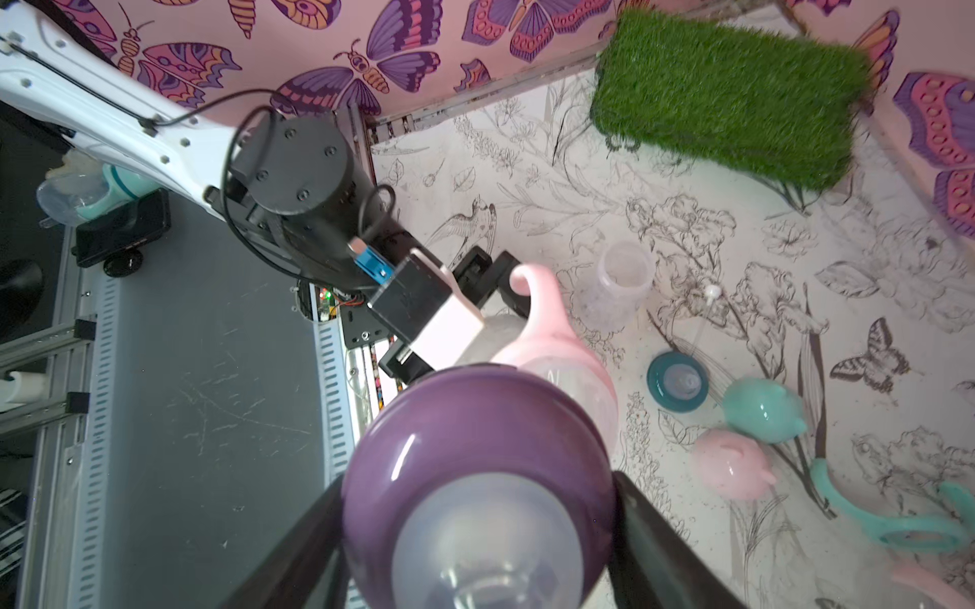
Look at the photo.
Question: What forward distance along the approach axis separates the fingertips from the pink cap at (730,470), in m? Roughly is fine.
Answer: Around 0.19 m to go.

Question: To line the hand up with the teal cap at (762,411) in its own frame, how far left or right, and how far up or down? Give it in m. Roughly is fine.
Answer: The alignment correction needed for the teal cap at (762,411) in gripper coordinates is 0.31 m to the right and 0.18 m down.

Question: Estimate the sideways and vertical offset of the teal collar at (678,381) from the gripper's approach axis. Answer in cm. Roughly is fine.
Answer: Move 23 cm to the right and 17 cm down.

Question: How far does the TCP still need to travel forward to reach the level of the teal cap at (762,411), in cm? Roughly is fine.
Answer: Approximately 22 cm.

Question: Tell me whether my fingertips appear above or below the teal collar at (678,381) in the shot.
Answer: In the shot, the fingertips are below the teal collar at (678,381).

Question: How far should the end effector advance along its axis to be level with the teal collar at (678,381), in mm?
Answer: Roughly 260 mm.

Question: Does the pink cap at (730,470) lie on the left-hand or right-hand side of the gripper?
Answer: Confirmed: right.

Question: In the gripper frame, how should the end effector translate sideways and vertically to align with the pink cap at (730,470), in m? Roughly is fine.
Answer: Aligning the claw with the pink cap at (730,470) in the end effector's frame takes 0.26 m to the right and 0.22 m down.

